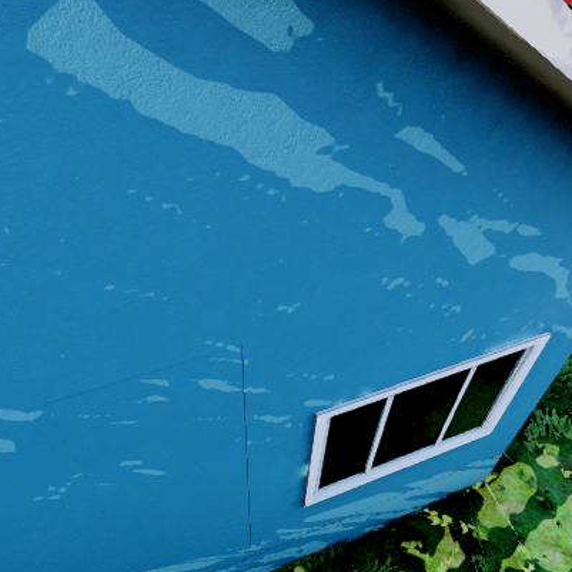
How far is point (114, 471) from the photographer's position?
2.56m

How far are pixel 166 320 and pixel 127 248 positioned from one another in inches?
17.1

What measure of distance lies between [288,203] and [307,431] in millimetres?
1881

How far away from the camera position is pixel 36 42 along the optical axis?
1.21m

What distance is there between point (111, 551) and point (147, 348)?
2.05 metres

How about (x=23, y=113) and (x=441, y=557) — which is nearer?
(x=23, y=113)

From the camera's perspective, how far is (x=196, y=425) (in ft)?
8.62

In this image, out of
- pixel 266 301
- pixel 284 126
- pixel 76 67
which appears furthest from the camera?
pixel 266 301

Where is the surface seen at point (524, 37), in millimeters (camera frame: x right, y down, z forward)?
(738, -780, 1582)

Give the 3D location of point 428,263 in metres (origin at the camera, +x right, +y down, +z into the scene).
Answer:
(0.76, -0.12, 2.61)

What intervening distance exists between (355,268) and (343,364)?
761 millimetres

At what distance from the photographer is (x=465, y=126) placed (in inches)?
83.3

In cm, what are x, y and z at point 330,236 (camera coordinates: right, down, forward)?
(19, -23, 216)

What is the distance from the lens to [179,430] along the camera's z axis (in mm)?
2582

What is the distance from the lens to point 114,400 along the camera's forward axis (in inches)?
86.7

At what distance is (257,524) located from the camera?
3.88 meters

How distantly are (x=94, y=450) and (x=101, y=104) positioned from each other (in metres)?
1.83

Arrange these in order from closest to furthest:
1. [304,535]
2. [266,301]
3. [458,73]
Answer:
[458,73], [266,301], [304,535]

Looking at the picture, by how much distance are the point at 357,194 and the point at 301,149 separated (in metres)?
0.39

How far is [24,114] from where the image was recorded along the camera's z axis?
130cm

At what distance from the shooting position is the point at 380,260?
95.2 inches

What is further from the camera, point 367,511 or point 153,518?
point 367,511
